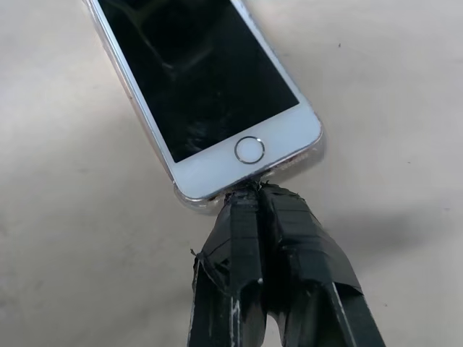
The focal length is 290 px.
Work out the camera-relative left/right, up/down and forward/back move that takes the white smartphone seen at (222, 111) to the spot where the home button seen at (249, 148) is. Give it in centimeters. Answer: right 1.0, down 1.4, back 0.3
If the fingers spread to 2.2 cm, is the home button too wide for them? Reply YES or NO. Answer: NO
